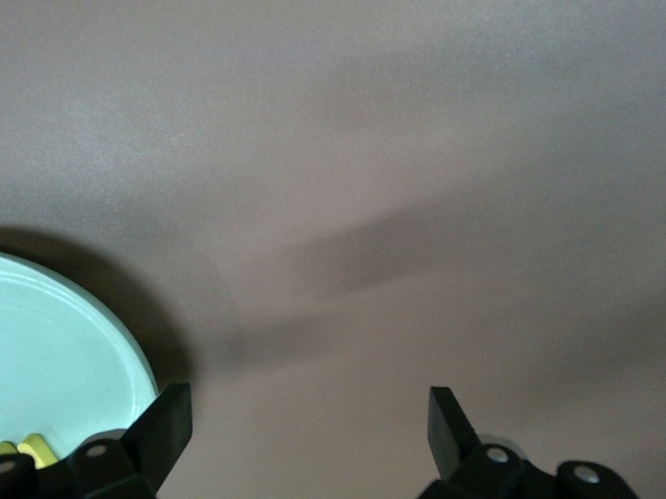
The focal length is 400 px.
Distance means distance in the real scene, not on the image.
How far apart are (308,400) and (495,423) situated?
5.25 inches

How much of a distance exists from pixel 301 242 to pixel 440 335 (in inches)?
4.22

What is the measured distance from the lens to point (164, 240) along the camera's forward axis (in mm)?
228

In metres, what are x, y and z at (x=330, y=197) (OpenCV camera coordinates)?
(-0.003, -0.032, 0.224)

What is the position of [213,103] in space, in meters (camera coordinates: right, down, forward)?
(-0.063, -0.077, 0.206)

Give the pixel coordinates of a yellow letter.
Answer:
[32,450]

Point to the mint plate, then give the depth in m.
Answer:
[62, 352], 0.244 m

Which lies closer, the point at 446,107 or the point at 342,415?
the point at 446,107

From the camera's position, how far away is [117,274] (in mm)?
233

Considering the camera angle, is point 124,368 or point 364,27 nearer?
point 364,27

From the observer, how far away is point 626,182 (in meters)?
0.230

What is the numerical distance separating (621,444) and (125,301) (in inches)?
14.09

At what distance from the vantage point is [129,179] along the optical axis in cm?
21.6

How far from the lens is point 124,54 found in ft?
0.646

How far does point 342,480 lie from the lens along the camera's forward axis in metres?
0.292

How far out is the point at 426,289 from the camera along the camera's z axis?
0.246 metres

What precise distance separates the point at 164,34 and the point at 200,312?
150 mm

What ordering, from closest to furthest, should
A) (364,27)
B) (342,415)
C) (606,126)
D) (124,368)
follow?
(364,27), (606,126), (124,368), (342,415)

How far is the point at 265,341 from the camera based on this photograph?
9.93 inches
